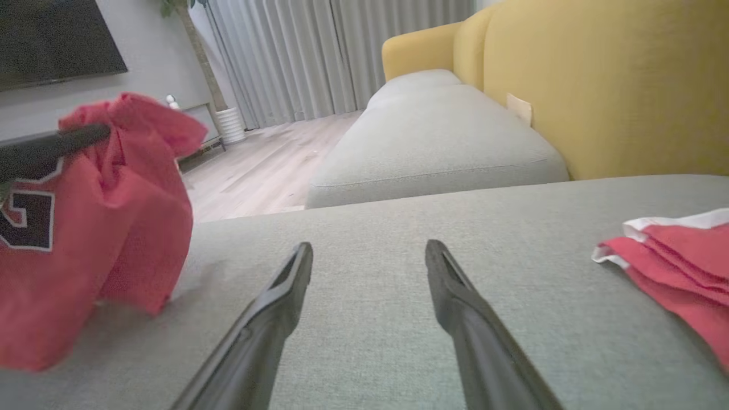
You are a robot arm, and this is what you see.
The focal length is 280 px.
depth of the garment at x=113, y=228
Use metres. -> 0.208 metres
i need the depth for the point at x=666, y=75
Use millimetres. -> 362 millimetres
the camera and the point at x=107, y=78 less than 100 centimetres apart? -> no
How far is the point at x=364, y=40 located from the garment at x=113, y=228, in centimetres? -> 370.4 centimetres
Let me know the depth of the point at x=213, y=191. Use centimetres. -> 186.5 centimetres
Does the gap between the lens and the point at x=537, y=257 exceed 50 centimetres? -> no
